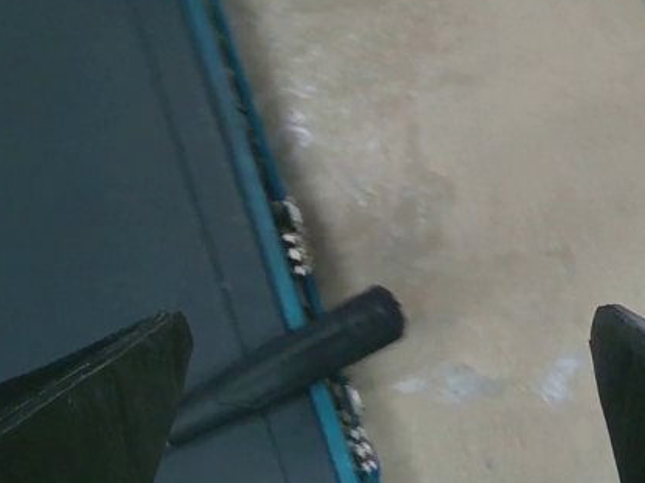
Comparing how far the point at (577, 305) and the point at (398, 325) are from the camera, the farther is the point at (577, 305).
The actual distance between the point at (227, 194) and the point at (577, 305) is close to 5.2 in.
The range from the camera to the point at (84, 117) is 9.1 in.
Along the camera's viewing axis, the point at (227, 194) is 8.7 in out.
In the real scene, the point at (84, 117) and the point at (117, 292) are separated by 2.3 in, point to point.
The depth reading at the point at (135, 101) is 9.0 in.
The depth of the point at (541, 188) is 9.5 in.
